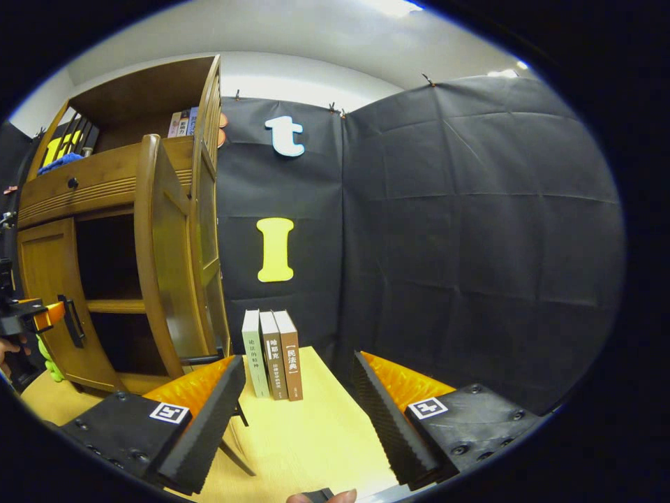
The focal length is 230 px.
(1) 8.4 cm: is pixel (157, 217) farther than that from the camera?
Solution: Yes
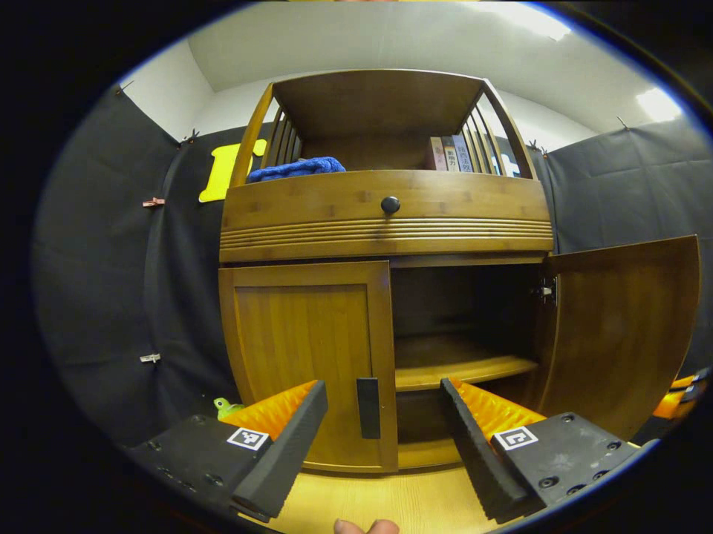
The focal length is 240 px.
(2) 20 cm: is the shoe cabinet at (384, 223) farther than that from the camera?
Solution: Yes
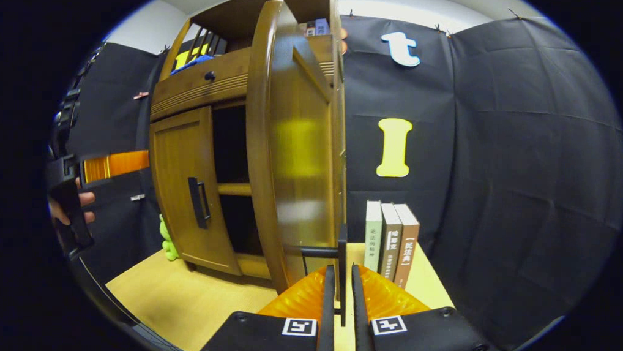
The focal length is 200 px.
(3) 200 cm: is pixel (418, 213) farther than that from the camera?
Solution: No
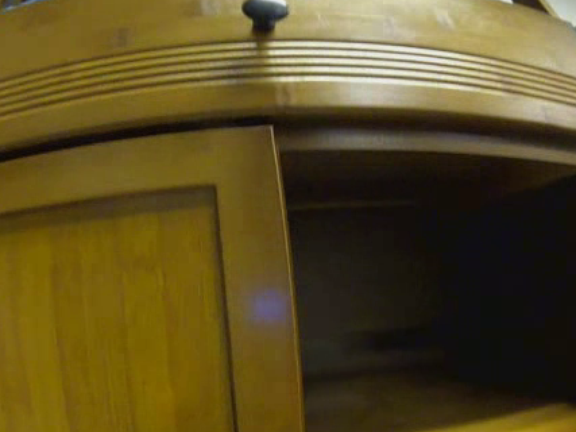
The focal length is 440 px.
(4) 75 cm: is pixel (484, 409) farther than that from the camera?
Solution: No
